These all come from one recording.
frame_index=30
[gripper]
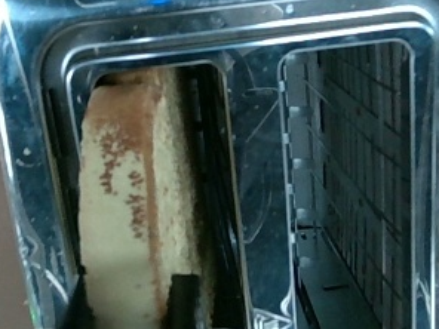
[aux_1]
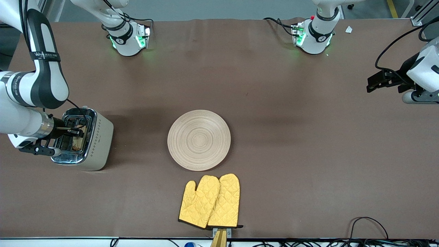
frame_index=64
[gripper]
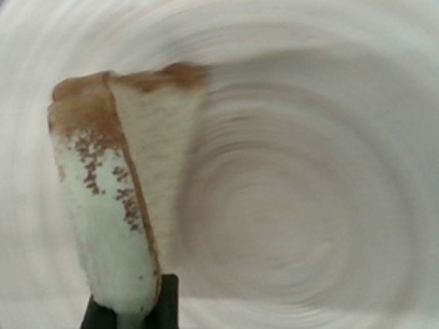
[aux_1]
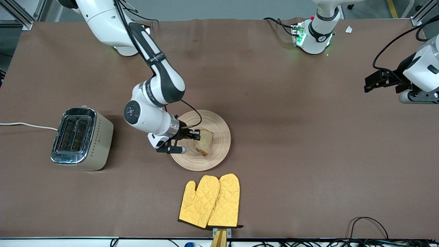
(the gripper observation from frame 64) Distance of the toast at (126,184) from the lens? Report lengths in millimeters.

~130 mm.

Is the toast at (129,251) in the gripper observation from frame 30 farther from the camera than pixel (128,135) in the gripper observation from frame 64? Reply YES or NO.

NO.

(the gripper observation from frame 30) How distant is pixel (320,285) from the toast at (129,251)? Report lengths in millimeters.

~153 mm.

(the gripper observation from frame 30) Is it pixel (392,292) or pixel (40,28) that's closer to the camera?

Pixel (40,28).

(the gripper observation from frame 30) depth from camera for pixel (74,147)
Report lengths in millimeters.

~163 mm.

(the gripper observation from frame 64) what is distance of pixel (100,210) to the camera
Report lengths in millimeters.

~130 mm.

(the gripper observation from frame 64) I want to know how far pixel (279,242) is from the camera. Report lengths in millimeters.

~274 mm.

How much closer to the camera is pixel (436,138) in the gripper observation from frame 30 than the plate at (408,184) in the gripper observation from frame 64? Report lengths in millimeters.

76 mm.

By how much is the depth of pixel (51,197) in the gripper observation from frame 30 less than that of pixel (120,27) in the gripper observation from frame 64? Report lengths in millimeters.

79 mm.

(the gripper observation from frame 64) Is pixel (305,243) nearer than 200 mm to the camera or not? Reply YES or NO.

NO.

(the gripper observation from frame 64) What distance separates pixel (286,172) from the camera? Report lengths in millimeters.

~264 mm.

